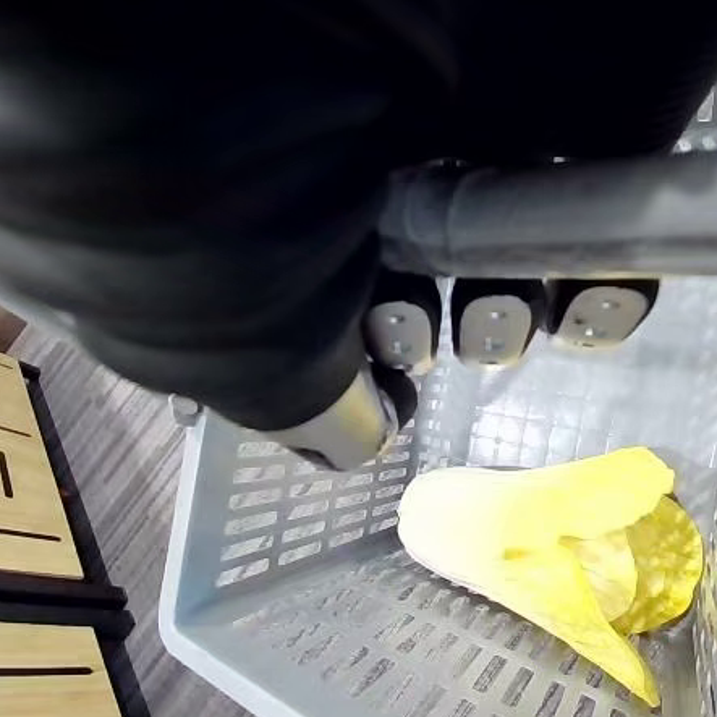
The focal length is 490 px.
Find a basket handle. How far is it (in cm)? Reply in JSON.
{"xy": [672, 201], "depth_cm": 5.3}
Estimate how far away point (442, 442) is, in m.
0.376
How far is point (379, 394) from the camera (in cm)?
10.0
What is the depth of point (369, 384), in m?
0.092
